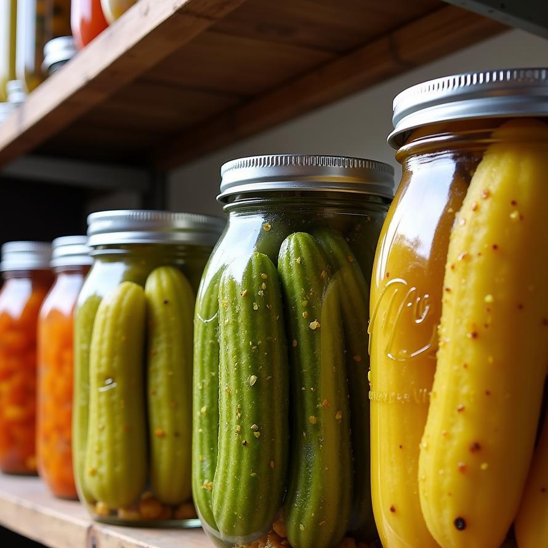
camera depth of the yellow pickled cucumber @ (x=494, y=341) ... 48.7 cm
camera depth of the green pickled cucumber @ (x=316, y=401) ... 57.2 cm
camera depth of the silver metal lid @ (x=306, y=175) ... 58.9 cm
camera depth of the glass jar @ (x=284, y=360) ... 57.5 cm
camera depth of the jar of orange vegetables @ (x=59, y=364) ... 81.8 cm
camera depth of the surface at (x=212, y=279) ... 60.4 cm
